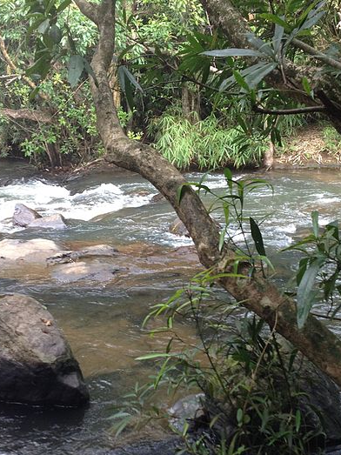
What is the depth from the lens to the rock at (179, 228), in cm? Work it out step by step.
Edge pixels: (171, 224), (189, 236)
True size across the view ≈ 30.8 cm
Size in the image = √((189 − 171)² + (236 − 224)²) = 22 px
Focal length ≈ 590 px
Distance = focal length × true size ÷ size in the image = 590 × 30.8 ÷ 22 = 826.0 cm
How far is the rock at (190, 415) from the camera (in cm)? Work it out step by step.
Edge pixels: (168, 415), (207, 415)
True size across the view ≈ 22.5 cm
Size in the image = 207 − 168 = 39 px
Distance = focal length × true size ÷ size in the image = 590 × 22.5 ÷ 39 = 340.4 cm
